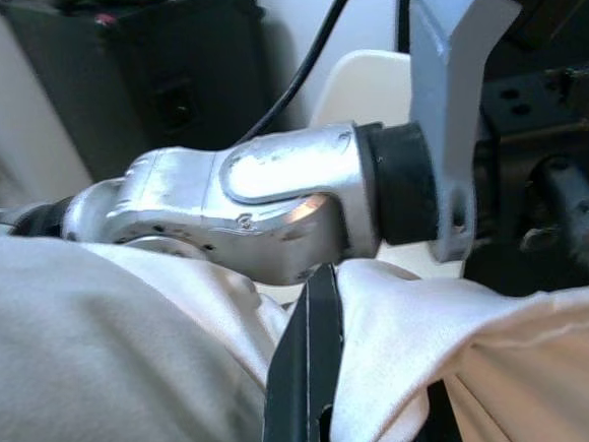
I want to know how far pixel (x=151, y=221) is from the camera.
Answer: Maybe 17.5 centimetres.
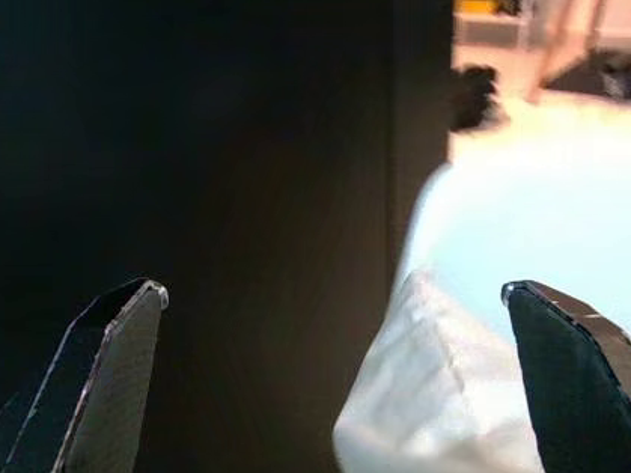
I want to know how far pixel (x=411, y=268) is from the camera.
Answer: Maybe 42.0 centimetres.
